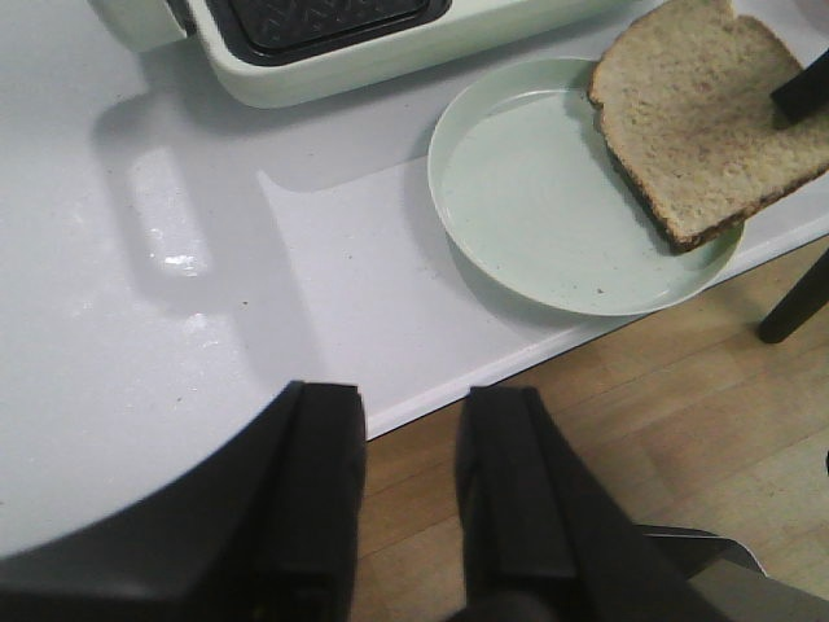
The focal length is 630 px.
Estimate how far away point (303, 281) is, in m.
0.350
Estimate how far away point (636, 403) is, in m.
1.125
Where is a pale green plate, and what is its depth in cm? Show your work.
Pixel: (531, 197)
Endpoints: (467, 90), (662, 306)
Span in the image = √((662 − 467)² + (306 − 90)²) = 291 px
Real span ≈ 17.3 cm
Depth = focal length × real span ÷ span in the image = 630 × 17.3 ÷ 291 = 37.5 cm
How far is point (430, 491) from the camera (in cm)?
105.6
